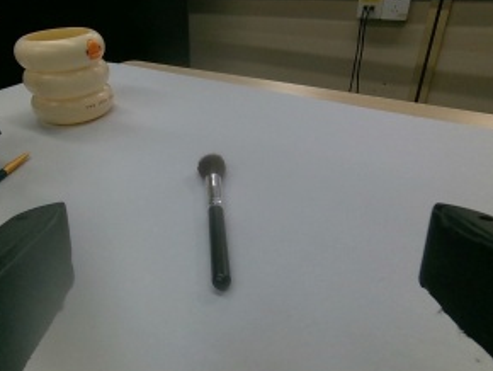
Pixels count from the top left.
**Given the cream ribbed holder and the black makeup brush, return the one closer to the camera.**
The black makeup brush

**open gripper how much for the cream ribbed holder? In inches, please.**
3.9 inches

